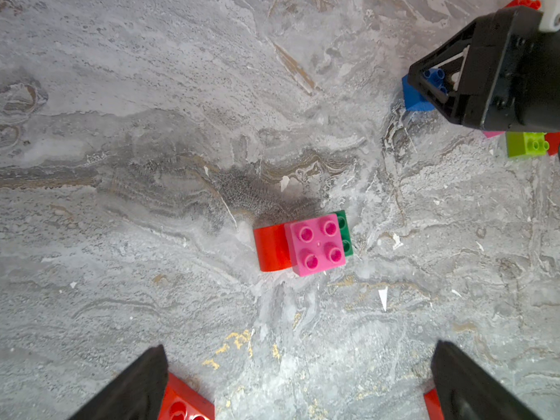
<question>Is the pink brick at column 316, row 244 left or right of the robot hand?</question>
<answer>That's right.</answer>
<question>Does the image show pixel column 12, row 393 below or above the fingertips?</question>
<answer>In the image, pixel column 12, row 393 is below the fingertips.</answer>
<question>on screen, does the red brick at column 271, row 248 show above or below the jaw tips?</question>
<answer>The red brick at column 271, row 248 appears above the jaw tips in the image.</answer>
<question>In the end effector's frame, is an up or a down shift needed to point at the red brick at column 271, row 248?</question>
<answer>It's down.</answer>
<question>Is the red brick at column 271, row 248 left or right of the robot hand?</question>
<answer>That's left.</answer>
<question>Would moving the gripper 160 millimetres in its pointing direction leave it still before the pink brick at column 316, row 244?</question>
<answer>no</answer>
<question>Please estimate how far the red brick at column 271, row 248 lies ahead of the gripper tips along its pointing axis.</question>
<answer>4.1 inches from the fingertips.</answer>
